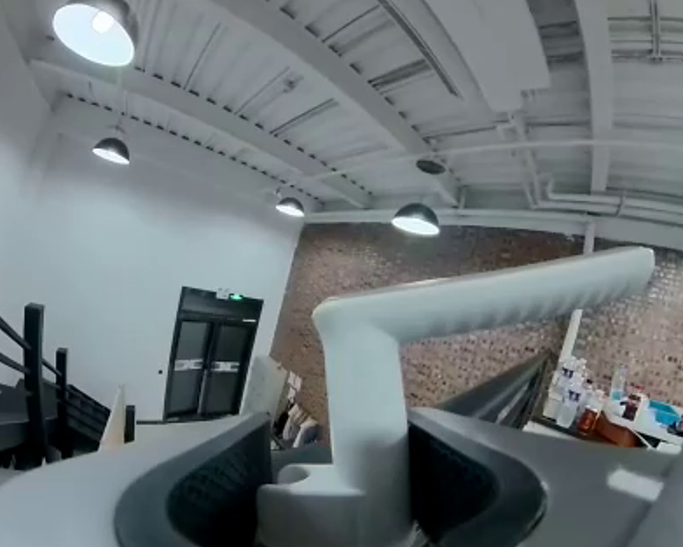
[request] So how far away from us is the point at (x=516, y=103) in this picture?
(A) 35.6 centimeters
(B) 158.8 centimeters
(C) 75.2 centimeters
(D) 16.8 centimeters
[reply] B
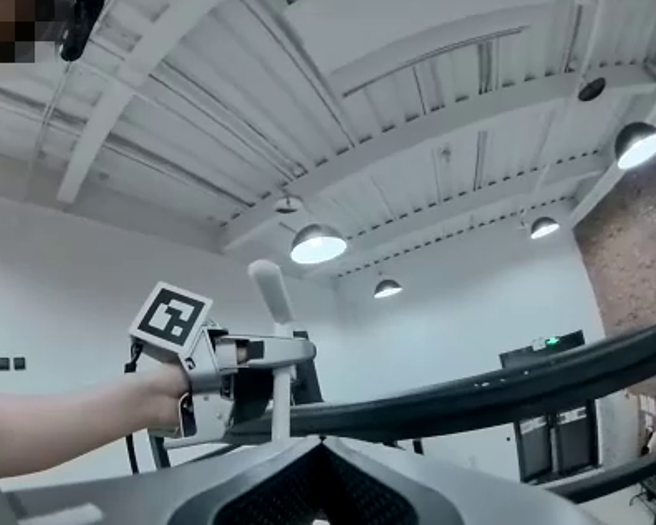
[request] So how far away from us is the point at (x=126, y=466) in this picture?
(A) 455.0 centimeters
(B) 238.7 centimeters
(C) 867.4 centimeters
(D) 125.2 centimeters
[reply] D
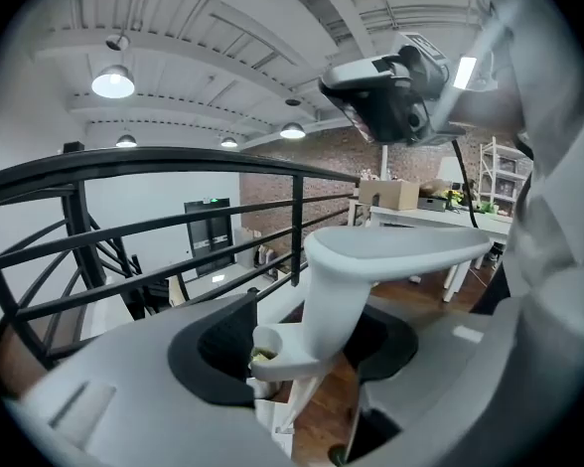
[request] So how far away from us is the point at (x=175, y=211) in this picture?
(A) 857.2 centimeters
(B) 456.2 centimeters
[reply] B
